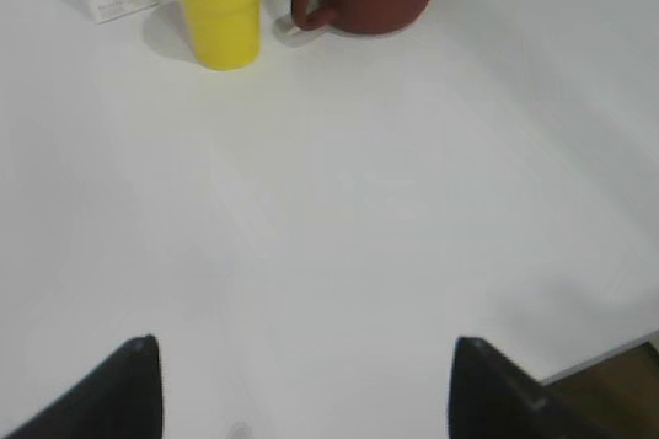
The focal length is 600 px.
The up/down move of the end effector in its own frame that lines it up with the yellow cup at x=221, y=5 is 6.0 centimetres up.
Relative to the end effector, the yellow cup at x=221, y=5 falls on the left.
